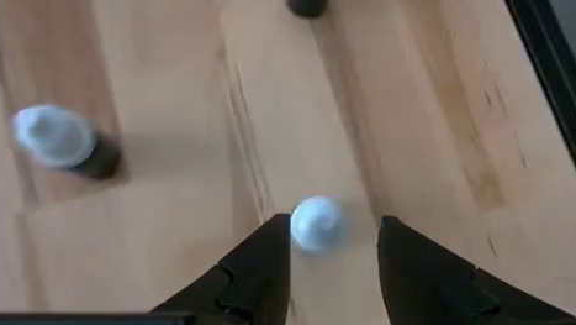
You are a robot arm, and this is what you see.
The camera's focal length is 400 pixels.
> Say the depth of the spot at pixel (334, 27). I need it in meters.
It's about 0.181 meters away.
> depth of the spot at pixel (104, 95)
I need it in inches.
Roughly 6.6 inches.
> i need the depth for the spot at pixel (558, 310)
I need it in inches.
Depth: 2.3 inches.
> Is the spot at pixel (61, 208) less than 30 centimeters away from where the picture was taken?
yep
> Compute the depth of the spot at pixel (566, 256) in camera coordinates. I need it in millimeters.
It's about 163 millimeters away.
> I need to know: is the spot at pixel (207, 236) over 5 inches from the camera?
yep
